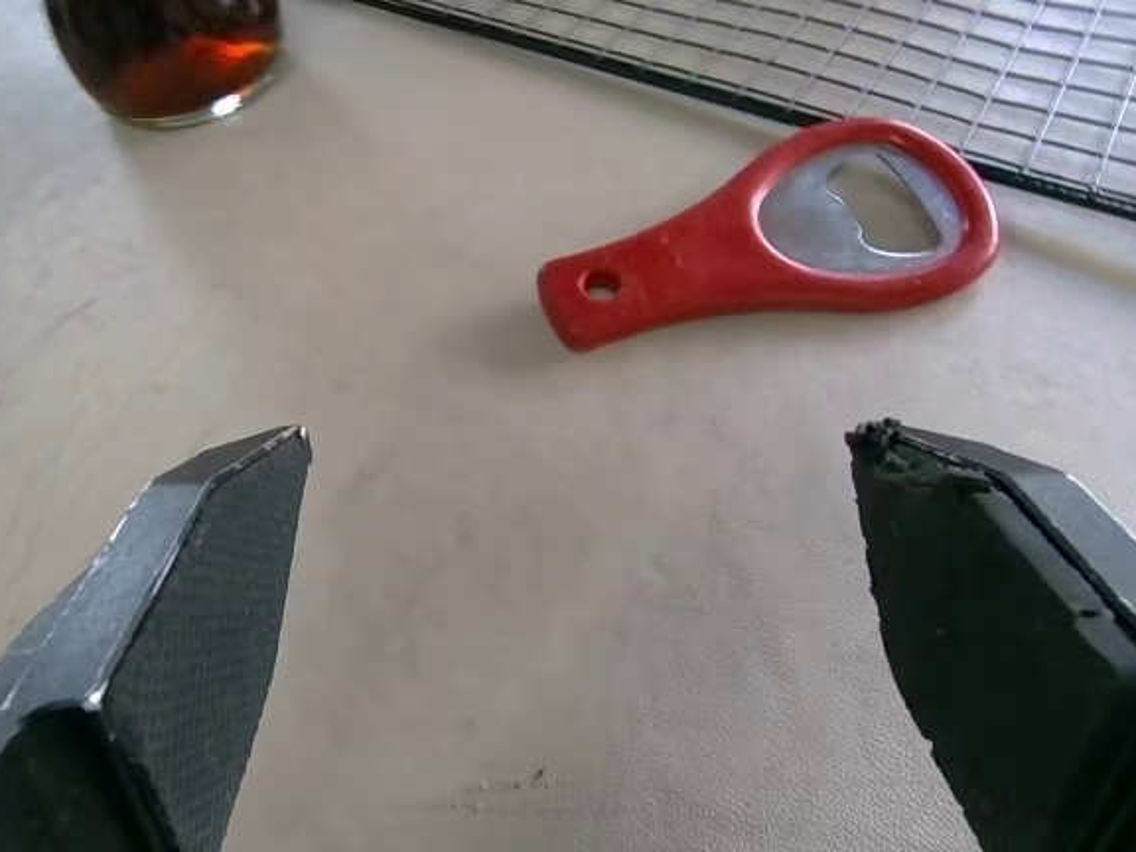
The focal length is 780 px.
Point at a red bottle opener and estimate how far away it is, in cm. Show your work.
Position in the image: (705, 261)
Edge pixels: (579, 252), (990, 199)
Apparent span = sqrt((990 - 579)^2 + (252 - 199)^2) = 414 px
Real span ≈ 8.8 cm
Depth = focal length * real span / apparent span = 780 * 8.8 / 414 = 16.6 cm
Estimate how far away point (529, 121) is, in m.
0.201
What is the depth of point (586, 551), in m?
0.132
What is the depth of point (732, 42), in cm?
21.3
